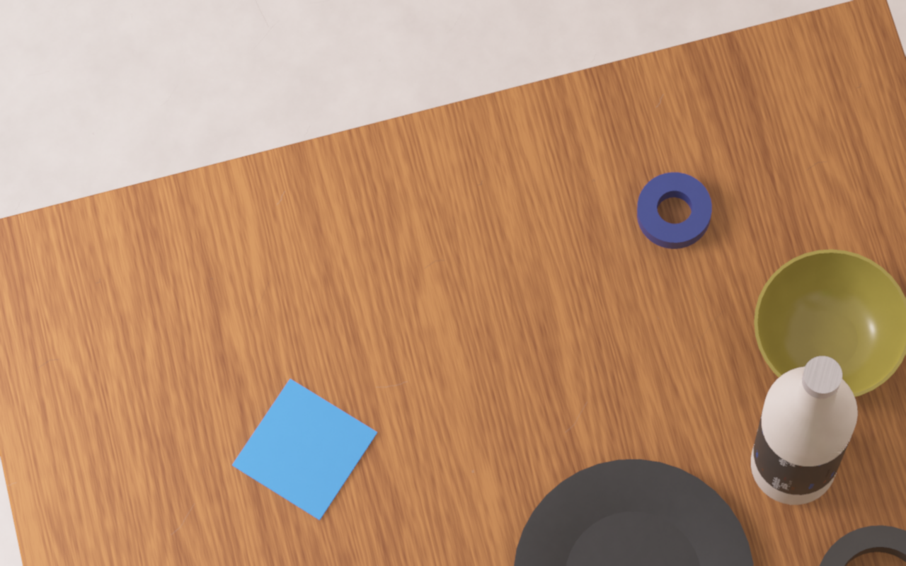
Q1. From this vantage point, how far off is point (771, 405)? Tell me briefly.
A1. About 2.09 meters.

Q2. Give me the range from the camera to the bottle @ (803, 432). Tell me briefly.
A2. It's roughly 2.07 meters from the lens.

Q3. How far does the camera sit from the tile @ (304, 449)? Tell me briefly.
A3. Somewhere near 2.30 meters.

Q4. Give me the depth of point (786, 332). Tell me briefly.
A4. Point (786, 332) sits about 2.31 meters away.

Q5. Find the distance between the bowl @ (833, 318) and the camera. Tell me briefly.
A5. About 2.31 meters.

